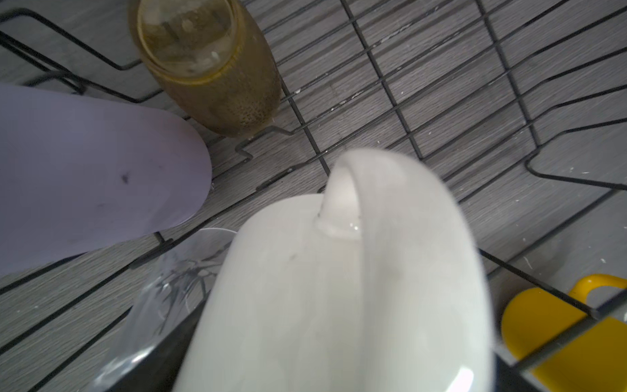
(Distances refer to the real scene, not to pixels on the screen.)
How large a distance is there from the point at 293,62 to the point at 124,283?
0.243m

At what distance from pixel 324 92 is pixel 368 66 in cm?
4.7

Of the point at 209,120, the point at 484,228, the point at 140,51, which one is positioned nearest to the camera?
the point at 140,51

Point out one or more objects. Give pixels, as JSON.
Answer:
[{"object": "cream mug", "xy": [336, 289]}]

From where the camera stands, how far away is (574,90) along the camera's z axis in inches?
8.71

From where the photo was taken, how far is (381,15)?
20.1 cm

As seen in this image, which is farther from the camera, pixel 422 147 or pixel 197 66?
pixel 422 147

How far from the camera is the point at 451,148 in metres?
0.218

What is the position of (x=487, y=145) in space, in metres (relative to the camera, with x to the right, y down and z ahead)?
(0.175, -0.048, 0.221)

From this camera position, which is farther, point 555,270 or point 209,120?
point 555,270

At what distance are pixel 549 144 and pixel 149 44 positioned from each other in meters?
0.344

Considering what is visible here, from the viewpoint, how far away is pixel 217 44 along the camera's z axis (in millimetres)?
103

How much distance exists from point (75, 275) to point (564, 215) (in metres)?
0.488

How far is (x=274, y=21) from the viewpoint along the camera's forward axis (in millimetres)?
196

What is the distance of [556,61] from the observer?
217 mm

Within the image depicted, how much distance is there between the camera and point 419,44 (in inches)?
8.09

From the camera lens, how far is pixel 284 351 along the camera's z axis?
0.058m

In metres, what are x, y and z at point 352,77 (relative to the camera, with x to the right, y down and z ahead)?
(0.037, -0.103, 0.205)
